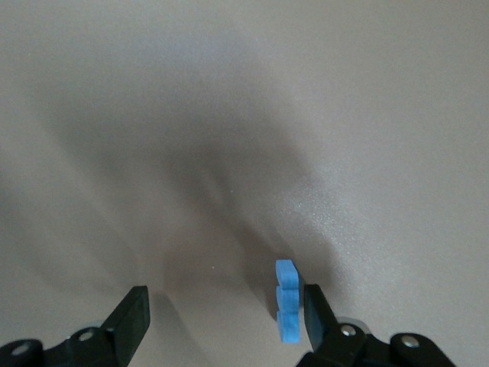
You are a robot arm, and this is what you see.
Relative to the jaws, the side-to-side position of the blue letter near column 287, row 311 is 2.9 centimeters to the right.
